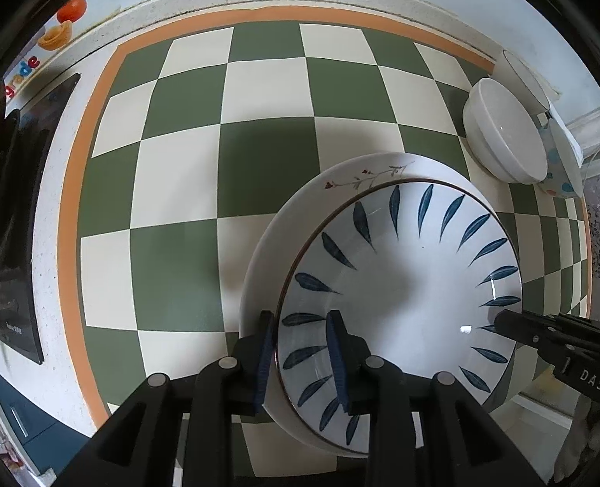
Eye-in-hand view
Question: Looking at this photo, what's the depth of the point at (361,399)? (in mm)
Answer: 60

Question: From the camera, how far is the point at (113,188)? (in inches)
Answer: 5.9

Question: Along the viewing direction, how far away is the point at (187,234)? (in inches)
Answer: 6.0

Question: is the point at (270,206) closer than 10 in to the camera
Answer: Yes.

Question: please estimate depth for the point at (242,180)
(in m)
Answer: 0.160

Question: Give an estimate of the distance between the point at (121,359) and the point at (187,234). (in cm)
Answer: 12.2

